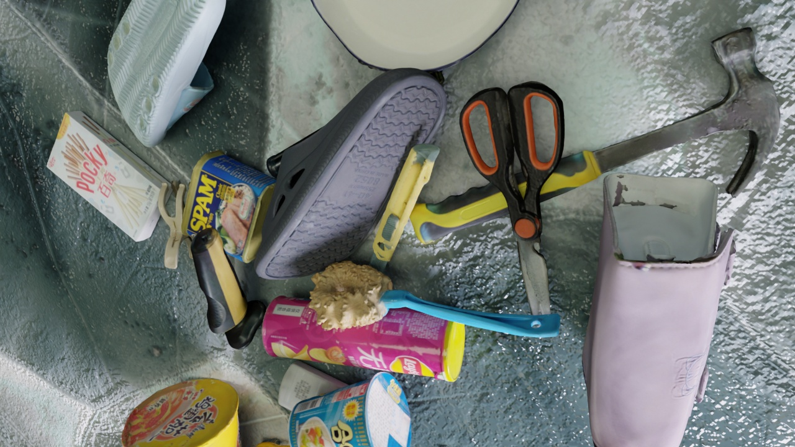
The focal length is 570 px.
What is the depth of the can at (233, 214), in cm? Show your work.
Edge pixels: (189, 186), (263, 220)
Actual span parallel to the image plane: about 9.0 cm
Span in pixels = sqrt((263 - 189)^2 + (220 - 186)^2) = 81 px
Distance = focal length * actual span / span in pixels = 570 * 9.0 / 81 = 63.3 cm
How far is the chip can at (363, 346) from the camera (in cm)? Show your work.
Edge pixels: (263, 321), (464, 350)
Actual span parallel to the image plane: about 21.8 cm
Span in pixels = sqrt((464 - 263)^2 + (350 - 321)^2) = 203 px
Distance = focal length * actual span / span in pixels = 570 * 21.8 / 203 = 61.2 cm
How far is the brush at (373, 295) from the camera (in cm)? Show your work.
Edge pixels: (309, 306), (556, 314)
Actual span parallel to the image plane: about 24.1 cm
Span in pixels = sqrt((556 - 309)^2 + (314 - 306)^2) = 247 px
Distance = focal length * actual span / span in pixels = 570 * 24.1 / 247 = 55.6 cm
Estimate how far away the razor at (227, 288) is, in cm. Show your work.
Edge pixels: (190, 245), (252, 340)
Actual span parallel to the image plane: about 12.6 cm
Span in pixels = sqrt((252 - 190)^2 + (340 - 245)^2) = 113 px
Distance = focal length * actual span / span in pixels = 570 * 12.6 / 113 = 63.6 cm
